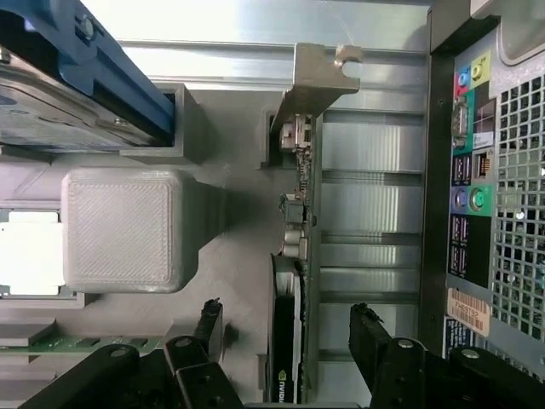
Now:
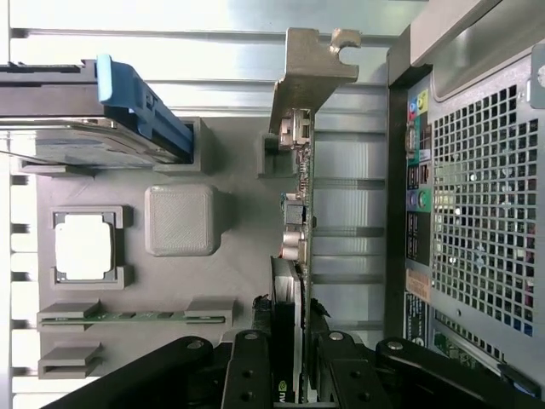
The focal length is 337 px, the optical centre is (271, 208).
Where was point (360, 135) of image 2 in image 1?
[390, 117]
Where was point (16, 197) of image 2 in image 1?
out of view
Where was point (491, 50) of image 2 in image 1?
out of view
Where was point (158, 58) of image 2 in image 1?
[135, 13]
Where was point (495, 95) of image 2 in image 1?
out of view
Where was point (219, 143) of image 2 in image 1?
[210, 123]
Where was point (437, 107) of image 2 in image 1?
[507, 73]
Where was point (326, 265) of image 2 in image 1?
[341, 279]
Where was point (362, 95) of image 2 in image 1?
[393, 66]
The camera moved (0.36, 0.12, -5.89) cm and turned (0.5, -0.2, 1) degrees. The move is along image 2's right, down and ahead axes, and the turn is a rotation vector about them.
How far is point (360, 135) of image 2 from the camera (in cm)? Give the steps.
Same point in image 1: (390, 117)
Lens distortion: small
Corrected for the turn = (390, 117) rotated by (-0.5, 0.2, -1) degrees = (389, 118)
Parallax in x = 389 - 360 = 29 px
Pixels from centre = 389 - 271 = 118 px
Depth = (focal length * move right - pixels from centre * move ahead) / parallax = (337 * 0.36 - 118 * (-5.89)) / 29 = (121.32 - (-695.02)) / 29 = 816.34 / 29 = 28.1 cm
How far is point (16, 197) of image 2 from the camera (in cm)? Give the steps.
Same point in image 1: out of view, so can't triangulate
Estimated depth ≈ 27.5 cm
